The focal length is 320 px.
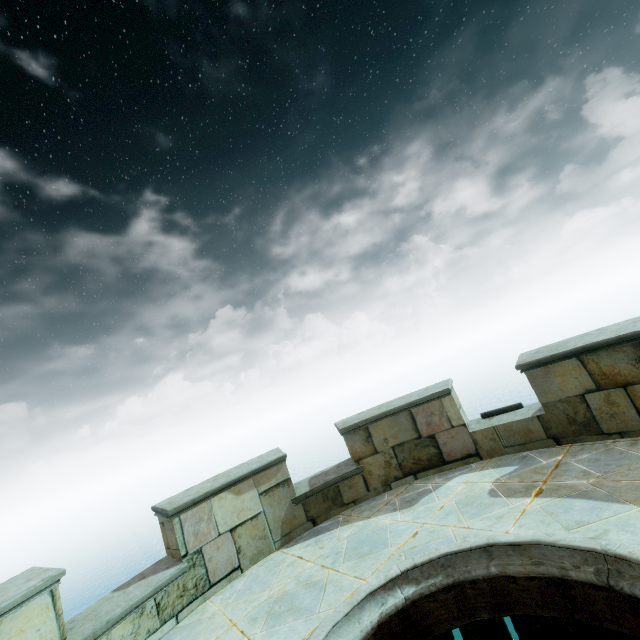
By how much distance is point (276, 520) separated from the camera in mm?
5828

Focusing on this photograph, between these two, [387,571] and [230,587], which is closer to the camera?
[387,571]

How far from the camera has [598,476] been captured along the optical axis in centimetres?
401

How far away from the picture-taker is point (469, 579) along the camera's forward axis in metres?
3.43

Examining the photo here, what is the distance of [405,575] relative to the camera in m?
3.61

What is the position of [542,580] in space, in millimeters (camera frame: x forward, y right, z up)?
(3160, 2197, -2573)

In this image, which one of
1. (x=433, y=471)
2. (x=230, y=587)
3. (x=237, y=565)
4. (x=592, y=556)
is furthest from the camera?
(x=433, y=471)

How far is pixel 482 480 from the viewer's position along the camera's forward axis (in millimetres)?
5176

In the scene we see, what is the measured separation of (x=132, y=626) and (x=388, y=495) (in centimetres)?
428

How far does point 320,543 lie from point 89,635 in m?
3.10

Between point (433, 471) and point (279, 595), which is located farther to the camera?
point (433, 471)

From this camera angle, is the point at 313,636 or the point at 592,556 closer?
the point at 592,556

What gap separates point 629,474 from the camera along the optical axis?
380 cm

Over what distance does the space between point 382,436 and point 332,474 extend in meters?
1.28

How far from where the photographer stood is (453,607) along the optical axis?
3465 millimetres

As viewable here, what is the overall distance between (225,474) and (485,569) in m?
4.44

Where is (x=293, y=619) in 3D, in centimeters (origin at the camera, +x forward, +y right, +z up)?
(362, -30, -338)

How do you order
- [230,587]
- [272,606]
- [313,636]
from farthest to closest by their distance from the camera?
[230,587] → [272,606] → [313,636]

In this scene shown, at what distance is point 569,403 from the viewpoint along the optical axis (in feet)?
16.8

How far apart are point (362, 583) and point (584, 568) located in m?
2.25

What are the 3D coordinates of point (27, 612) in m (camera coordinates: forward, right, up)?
(3.45, -3.15, -3.15)

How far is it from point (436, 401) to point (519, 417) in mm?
1410

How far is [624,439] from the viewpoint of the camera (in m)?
4.66
